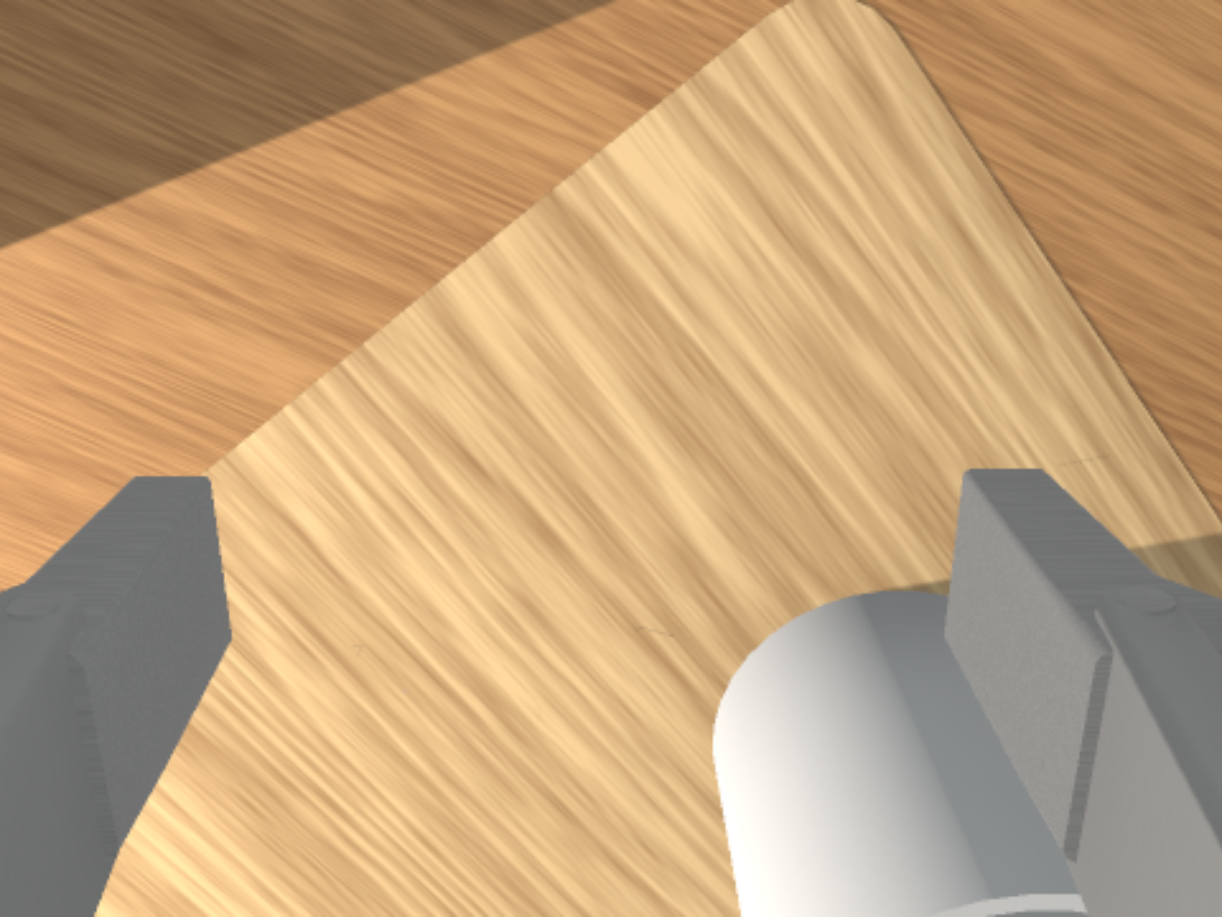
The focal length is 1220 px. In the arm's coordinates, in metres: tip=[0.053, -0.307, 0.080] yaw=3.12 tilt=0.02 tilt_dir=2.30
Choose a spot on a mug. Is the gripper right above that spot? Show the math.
Mug: at (877, 775)
Where the gripper would land: (578, 335)
Error right in the picture ≈ 0.048 m
Error up in the picture ≈ -0.060 m
Picture right, in the arm's axes = (cos(yaw), sin(yaw)) = (cos(3.12), sin(3.12)) = (-1.000, 0.022)
Picture up, in the arm's axes = (-sin(yaw), cos(yaw)) = (-0.022, -1.000)
Move = error right × picture right + error up × picture up = 0.048 × (-1.000, 0.022) + (-0.060) × (-0.022, -1.000) = (-0.047, 0.061) m
Target = tip + move = (0.053, -0.307) + (-0.047, 0.061) = (0.006, -0.246) m
Length of the move = √((-0.047)² + 0.061²) = 0.077 m
Lined up (within 0.02 m)? 0.077 ≥ 0.02, so no
